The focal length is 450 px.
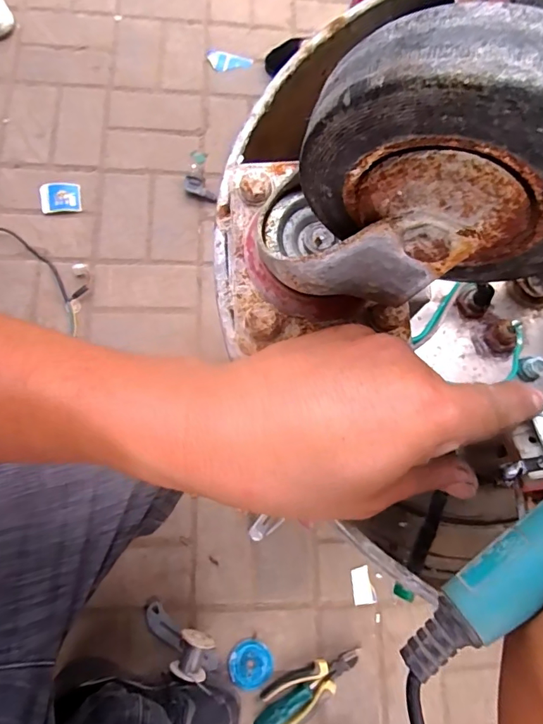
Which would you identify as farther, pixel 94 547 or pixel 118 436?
pixel 94 547

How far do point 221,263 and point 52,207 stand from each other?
79.9cm

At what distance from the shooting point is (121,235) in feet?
2.895

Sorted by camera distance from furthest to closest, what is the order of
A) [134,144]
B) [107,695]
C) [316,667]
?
[134,144] → [316,667] → [107,695]

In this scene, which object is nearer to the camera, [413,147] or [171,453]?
[413,147]

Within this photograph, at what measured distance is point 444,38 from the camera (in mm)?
108

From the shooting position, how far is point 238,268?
22.7cm

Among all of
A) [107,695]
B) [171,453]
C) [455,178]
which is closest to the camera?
[455,178]

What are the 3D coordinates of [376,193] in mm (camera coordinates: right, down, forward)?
(33, -53, 143)

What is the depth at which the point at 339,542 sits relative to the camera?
75.5 centimetres

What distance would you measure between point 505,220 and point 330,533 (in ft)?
2.300

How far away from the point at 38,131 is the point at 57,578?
2.907ft

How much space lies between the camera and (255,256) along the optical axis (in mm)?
218

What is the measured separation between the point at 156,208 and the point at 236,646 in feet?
2.580

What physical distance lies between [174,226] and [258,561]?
2.071 ft

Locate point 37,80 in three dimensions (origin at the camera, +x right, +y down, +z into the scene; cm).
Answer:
(-50.0, -59.9, 96.7)

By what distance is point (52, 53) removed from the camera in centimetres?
99.2

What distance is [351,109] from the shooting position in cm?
12.2

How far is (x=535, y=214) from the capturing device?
135mm

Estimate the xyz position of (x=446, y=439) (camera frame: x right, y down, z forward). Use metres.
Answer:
(0.058, 0.026, 0.151)

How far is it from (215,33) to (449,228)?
1.198 meters

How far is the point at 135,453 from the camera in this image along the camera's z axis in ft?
0.531
